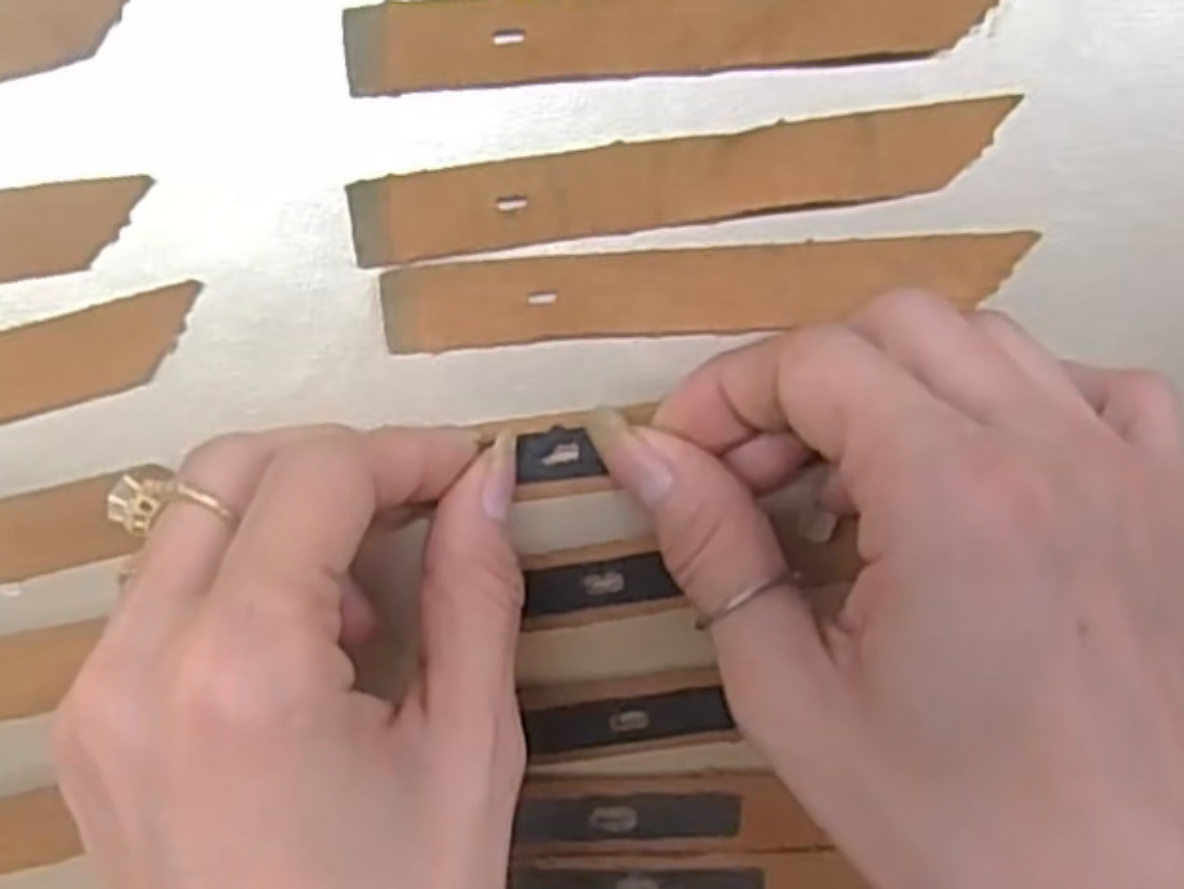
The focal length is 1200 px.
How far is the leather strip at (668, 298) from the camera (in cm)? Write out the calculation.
Edges: (380, 311), (1010, 273)
True size ≈ 12.3 cm
Apparent size = √((1010 - 380)² + (311 - 273)²) = 631 px
Distance from the camera = focal length × true size / apparent size = 1200 × 12.3 / 631 = 23.4 cm
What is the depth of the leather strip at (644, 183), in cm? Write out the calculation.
Edges: (349, 225), (993, 140)
True size ≈ 12.4 cm
Apparent size = √((993 - 349)² + (225 - 140)²) = 650 px
Distance from the camera = focal length × true size / apparent size = 1200 × 12.4 / 650 = 22.9 cm
